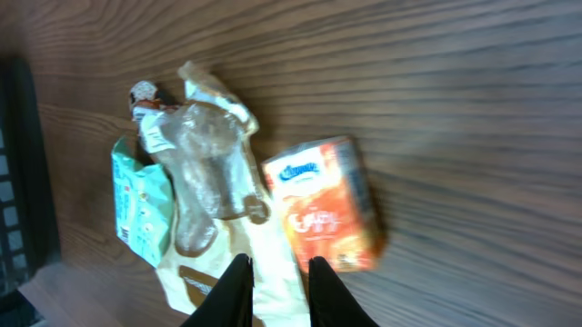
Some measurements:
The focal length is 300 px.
(1) will need to grip the orange Kleenex pack at 316,180, how wide is it
No need to be exact.
Solution: Somewhere near 6 cm.
(2) Which is at less depth: the orange Kleenex pack at 316,180 or the soft teal-and-white Kleenex tissue packet at 142,186?
Solution: Closer: the orange Kleenex pack
